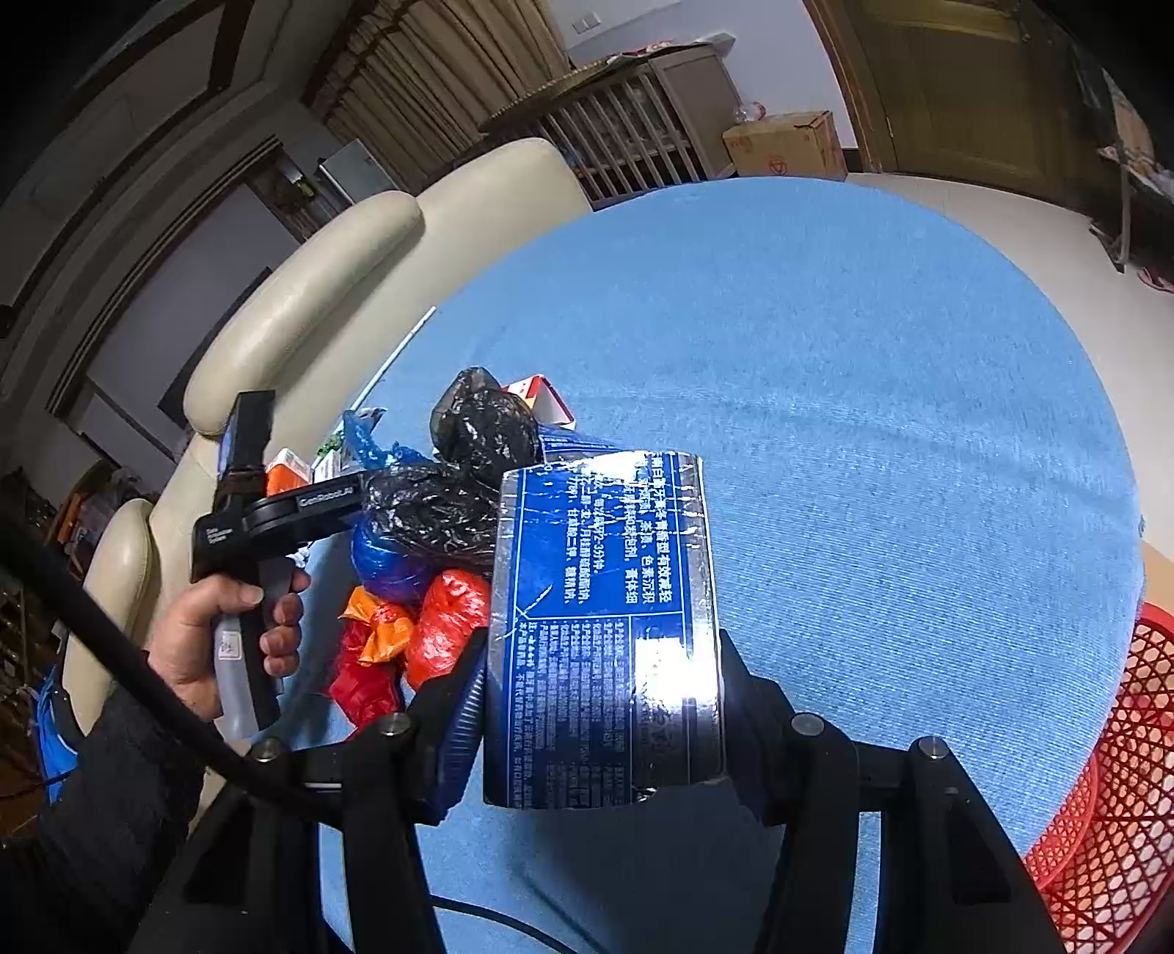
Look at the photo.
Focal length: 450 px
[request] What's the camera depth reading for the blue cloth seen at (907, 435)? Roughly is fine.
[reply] 7 inches
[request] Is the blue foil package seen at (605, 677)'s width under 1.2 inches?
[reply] No
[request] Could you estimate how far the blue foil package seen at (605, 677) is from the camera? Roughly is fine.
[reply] 4 inches
